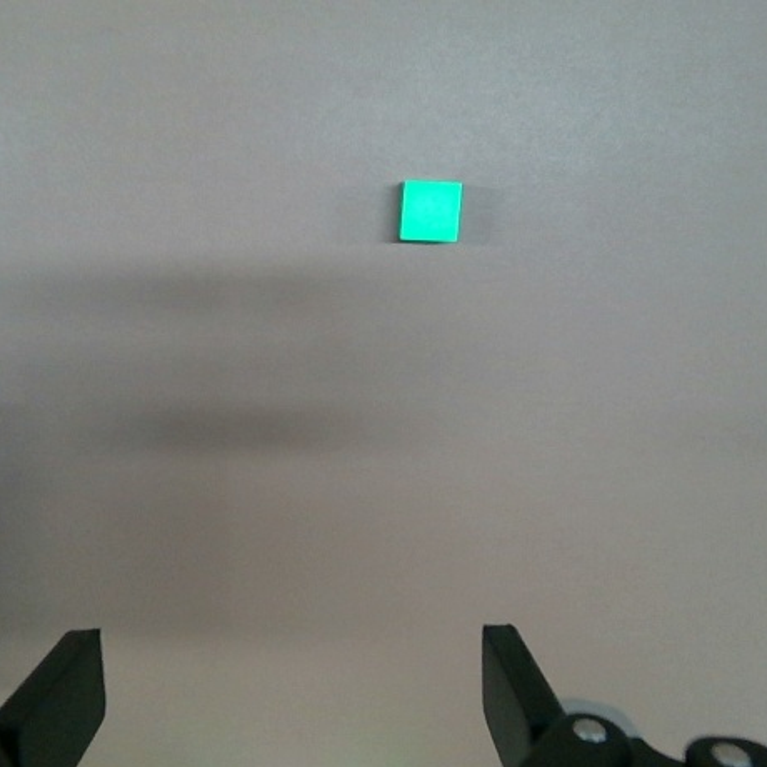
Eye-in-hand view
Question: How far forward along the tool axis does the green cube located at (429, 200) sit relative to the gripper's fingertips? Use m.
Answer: roughly 0.254m

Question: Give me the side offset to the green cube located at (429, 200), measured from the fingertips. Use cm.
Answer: 7.1cm right

